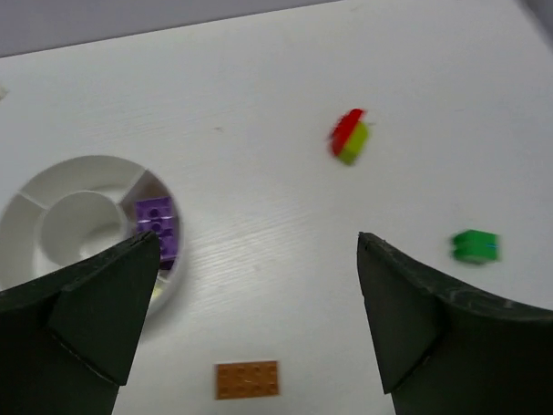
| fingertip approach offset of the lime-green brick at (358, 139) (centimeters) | 25.3 |
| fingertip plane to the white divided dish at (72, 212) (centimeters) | 9.4 |
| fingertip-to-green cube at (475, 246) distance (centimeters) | 36.2 |
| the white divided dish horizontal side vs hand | left |
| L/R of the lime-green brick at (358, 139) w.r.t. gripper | right |
